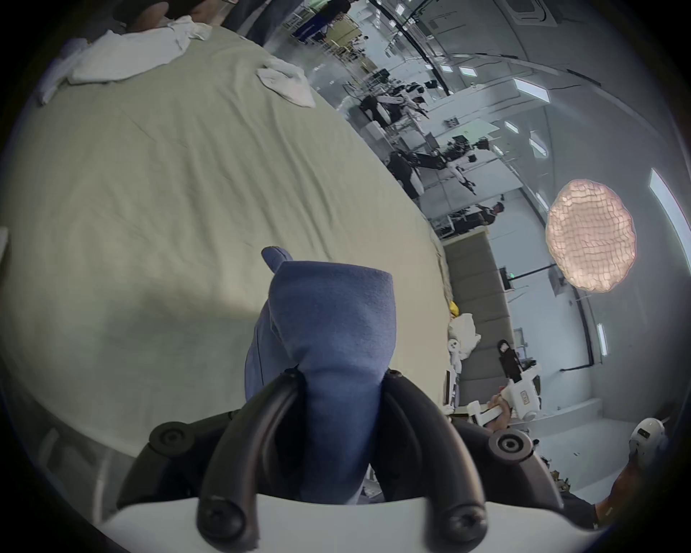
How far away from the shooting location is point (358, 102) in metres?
3.04

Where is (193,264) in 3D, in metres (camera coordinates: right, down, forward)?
(-0.185, -0.015, 0.201)

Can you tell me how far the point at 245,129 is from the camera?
306 mm

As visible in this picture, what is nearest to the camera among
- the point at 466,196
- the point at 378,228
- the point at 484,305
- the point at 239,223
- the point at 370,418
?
the point at 370,418

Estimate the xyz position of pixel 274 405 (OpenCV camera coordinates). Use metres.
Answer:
(-0.027, 0.049, 0.065)

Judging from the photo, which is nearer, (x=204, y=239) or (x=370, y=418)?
(x=370, y=418)

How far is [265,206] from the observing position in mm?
309

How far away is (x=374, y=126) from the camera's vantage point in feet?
8.80

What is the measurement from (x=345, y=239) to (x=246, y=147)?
0.29 metres

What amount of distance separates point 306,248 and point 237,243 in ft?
0.42

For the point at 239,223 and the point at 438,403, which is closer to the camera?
the point at 239,223

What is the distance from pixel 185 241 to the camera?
7.82 inches

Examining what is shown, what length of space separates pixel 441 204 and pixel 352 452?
11.476 ft

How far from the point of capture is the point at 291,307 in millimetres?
99

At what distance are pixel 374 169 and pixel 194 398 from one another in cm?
91.2

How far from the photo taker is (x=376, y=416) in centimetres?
7.9

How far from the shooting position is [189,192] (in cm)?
21.0

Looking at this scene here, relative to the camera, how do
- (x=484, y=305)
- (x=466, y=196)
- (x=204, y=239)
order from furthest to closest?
(x=466, y=196) → (x=484, y=305) → (x=204, y=239)

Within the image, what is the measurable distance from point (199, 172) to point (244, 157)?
0.10 metres

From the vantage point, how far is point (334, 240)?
42.9 cm

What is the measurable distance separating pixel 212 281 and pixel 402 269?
1.916 ft

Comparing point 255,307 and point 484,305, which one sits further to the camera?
point 484,305

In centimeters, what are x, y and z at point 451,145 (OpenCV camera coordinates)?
(143.5, -179.4, 214.6)
